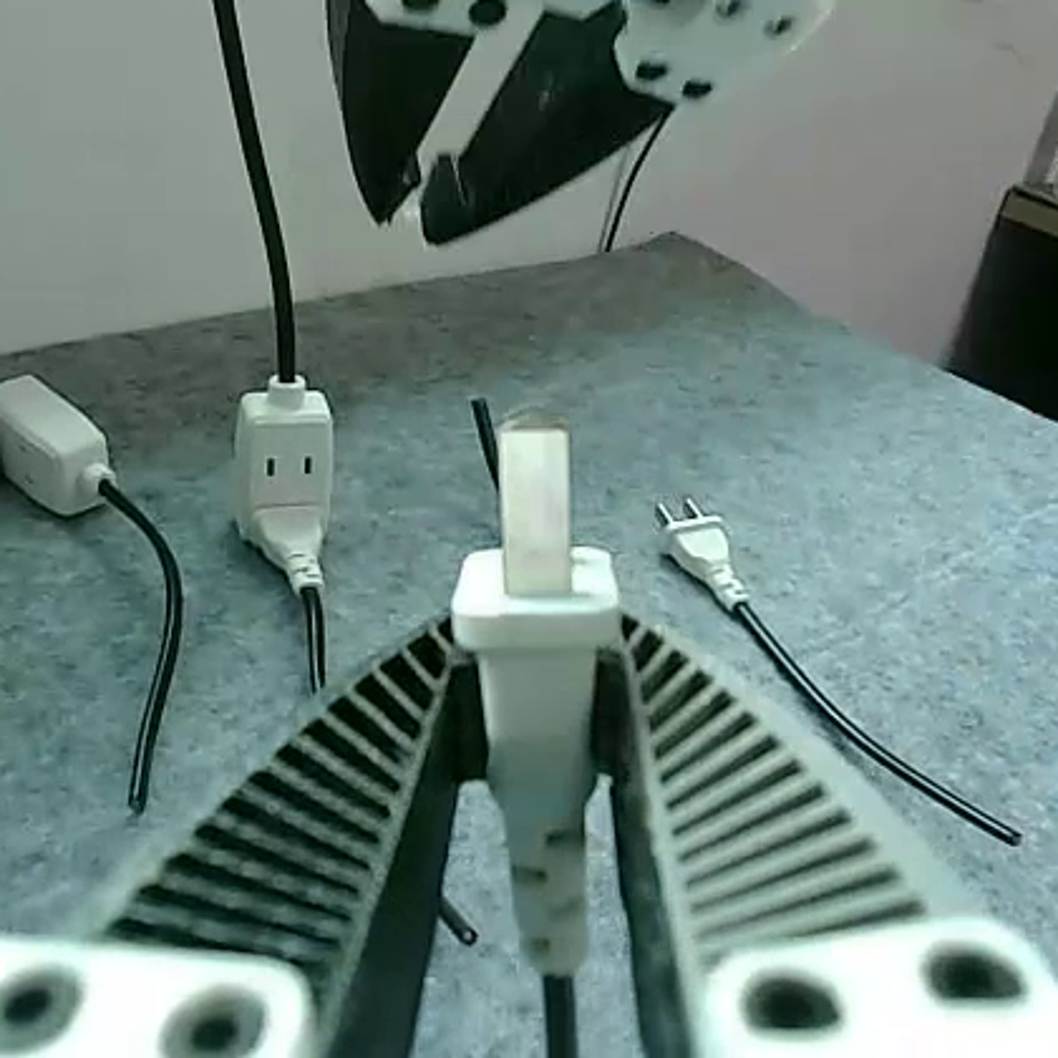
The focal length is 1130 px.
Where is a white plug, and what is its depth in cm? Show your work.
Pixel: (285, 421)
Endpoints: (284, 384), (284, 570)
Size in pixels = 570 − 384 = 186 px
Real size ≈ 5.9 cm
Depth = focal length × real size ÷ size in pixels = 1130 × 5.9 ÷ 186 = 35.8 cm
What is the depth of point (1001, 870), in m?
0.32
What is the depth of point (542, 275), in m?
0.66
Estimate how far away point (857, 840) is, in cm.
8.9
